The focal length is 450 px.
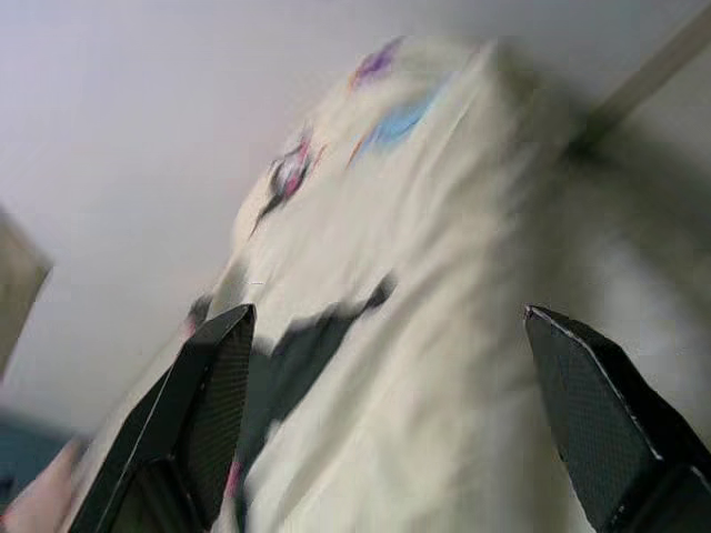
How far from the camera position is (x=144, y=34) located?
2.734 ft

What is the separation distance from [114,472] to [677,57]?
107.1cm

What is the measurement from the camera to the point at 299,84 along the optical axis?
0.895 meters

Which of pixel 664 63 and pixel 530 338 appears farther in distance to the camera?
pixel 664 63

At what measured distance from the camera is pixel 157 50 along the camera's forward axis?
852 mm

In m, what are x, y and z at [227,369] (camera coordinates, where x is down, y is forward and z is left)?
(0.022, 0.089, 0.025)

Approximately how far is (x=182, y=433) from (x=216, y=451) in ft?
0.050

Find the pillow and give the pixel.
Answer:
[423, 278]

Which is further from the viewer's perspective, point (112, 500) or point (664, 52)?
point (664, 52)

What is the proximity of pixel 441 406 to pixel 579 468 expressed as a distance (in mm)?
88

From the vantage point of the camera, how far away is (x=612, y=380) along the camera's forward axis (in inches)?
3.09

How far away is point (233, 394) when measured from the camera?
9.4 centimetres

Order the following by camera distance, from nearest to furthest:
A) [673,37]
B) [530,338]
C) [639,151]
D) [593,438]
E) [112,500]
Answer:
1. [112,500]
2. [593,438]
3. [530,338]
4. [639,151]
5. [673,37]

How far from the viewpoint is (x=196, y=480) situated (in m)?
0.072

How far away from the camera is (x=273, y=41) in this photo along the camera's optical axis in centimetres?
84.4

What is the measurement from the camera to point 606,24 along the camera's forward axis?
827 millimetres

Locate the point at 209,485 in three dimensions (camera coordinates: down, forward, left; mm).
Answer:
(39, 77, 25)

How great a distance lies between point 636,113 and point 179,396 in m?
0.924
